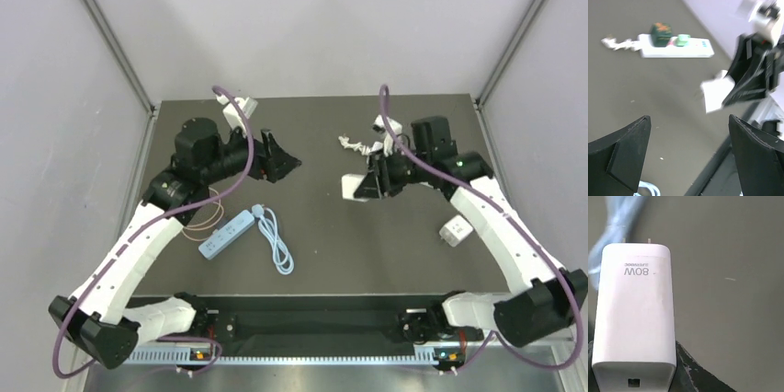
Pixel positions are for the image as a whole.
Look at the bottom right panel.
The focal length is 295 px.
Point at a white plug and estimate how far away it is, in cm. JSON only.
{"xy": [632, 309], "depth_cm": 11.6}
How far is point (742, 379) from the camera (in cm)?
34.8
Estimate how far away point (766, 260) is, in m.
0.333
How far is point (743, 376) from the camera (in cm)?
34.8
